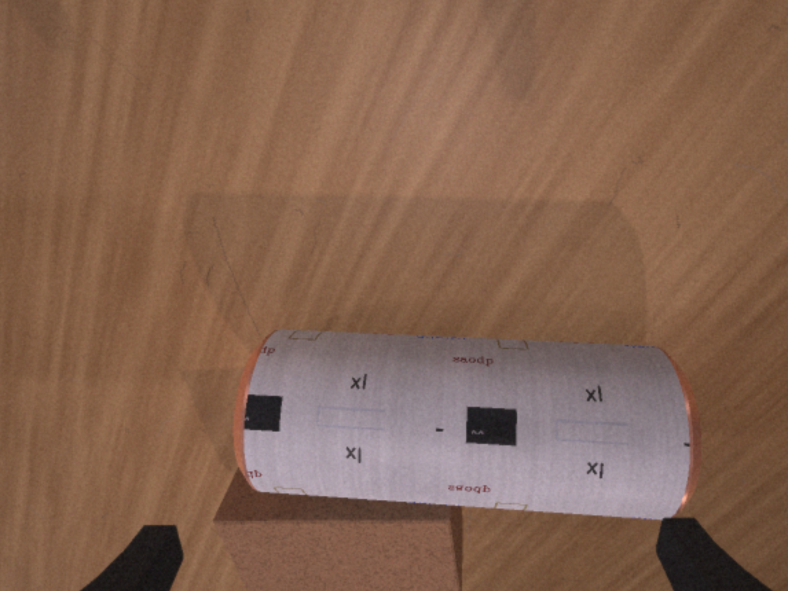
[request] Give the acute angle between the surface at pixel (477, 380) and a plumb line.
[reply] 21 degrees
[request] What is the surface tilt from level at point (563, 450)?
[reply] 30 degrees
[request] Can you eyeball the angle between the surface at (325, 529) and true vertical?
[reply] 88 degrees
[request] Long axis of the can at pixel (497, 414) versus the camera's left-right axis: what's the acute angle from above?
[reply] 2 degrees
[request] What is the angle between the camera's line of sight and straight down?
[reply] 32 degrees
